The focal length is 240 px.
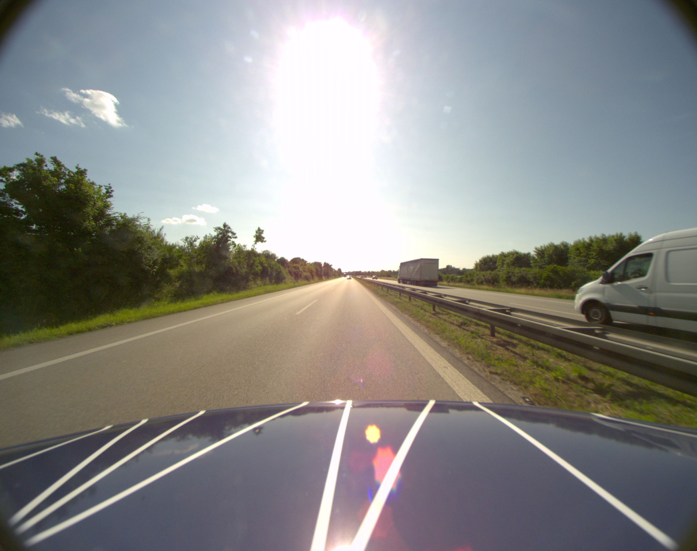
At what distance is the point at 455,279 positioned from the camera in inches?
2334

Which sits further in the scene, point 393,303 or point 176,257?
point 176,257

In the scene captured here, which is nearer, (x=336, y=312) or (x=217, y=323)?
(x=217, y=323)

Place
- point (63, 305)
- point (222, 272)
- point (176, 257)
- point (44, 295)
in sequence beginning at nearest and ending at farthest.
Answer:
point (44, 295)
point (63, 305)
point (176, 257)
point (222, 272)

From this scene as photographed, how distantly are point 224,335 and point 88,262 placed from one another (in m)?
9.44

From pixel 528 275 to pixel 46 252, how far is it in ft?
150

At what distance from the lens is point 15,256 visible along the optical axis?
9.41 metres

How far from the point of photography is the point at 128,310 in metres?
13.1

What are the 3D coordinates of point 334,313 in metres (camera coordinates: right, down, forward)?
(-0.67, 1.54, 10.75)

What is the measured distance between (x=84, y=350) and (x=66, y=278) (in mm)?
7723

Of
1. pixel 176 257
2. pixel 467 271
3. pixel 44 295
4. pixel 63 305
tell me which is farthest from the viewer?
pixel 467 271

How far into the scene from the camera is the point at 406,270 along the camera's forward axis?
141 ft

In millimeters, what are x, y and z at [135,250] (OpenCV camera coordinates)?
(-11608, -1521, 13222)

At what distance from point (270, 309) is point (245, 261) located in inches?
679

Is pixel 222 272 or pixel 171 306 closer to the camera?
pixel 171 306

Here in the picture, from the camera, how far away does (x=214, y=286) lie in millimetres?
22473

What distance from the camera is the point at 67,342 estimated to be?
7.02m

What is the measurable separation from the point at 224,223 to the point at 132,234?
40.3ft

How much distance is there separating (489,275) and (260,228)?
136 ft

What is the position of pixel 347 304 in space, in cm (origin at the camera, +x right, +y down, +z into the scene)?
(-14, 149, 1395)

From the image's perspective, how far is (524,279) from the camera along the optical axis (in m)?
35.3

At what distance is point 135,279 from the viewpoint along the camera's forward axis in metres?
15.3

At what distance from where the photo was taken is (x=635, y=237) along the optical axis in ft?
208
